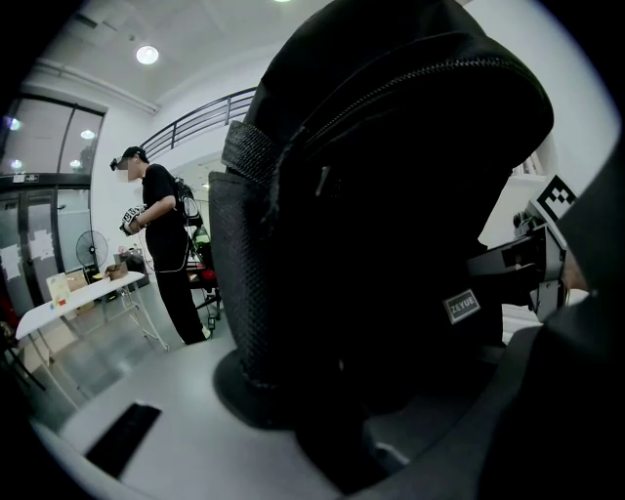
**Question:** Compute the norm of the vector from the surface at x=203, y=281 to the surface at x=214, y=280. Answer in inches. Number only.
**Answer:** 4.7

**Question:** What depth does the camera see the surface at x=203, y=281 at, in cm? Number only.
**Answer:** 133.5

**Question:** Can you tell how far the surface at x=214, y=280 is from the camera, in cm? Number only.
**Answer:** 138.4

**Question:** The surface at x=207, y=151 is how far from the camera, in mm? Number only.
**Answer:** 1891

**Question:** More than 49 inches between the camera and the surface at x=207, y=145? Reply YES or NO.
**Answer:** YES

